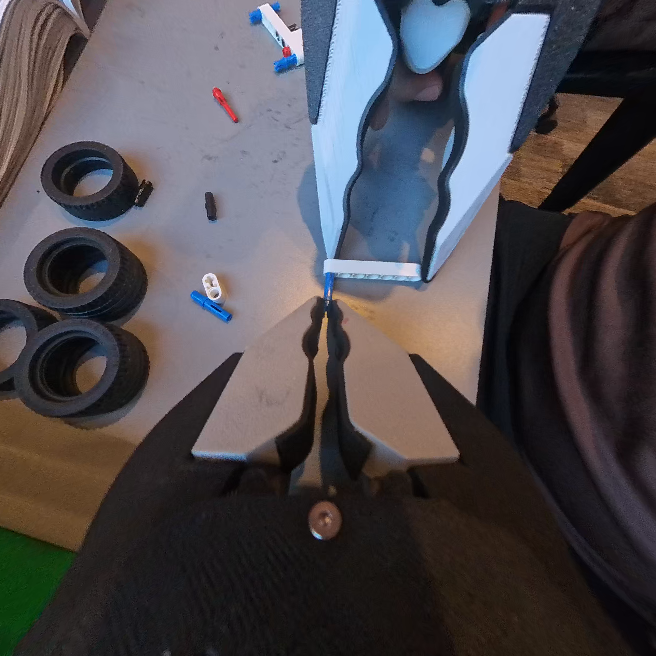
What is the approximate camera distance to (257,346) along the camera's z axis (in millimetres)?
99

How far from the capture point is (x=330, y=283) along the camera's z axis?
15.2cm

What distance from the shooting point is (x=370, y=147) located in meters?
0.182

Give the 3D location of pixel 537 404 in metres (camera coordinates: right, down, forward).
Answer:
(0.166, 0.060, 0.218)

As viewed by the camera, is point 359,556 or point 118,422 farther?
point 118,422

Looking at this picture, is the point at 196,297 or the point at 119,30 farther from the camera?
the point at 119,30

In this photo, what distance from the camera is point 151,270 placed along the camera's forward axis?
153 millimetres

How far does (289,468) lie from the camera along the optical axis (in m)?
0.075

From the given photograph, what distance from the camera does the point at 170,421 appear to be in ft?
0.237

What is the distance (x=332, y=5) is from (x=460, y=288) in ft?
0.448

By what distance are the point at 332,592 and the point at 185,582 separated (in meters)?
0.023

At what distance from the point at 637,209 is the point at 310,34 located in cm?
151.6

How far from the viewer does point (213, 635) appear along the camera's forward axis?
38 mm

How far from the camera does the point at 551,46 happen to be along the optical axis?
0.322 feet

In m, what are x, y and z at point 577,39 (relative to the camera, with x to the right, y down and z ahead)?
(0.087, -0.101, 0.096)

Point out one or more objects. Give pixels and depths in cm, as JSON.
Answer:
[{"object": "black pin", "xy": [210, 206], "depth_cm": 15.9}, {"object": "red axle", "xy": [224, 105], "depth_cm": 17.8}, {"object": "blue pin", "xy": [328, 284], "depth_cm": 15.2}, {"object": "white beam", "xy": [372, 270], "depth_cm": 15.1}, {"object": "white connector", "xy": [213, 294], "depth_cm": 14.7}, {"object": "grey table", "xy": [248, 160], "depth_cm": 17.4}]

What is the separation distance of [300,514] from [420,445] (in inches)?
1.26

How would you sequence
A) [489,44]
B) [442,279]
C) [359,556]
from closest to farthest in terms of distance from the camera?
[359,556], [489,44], [442,279]
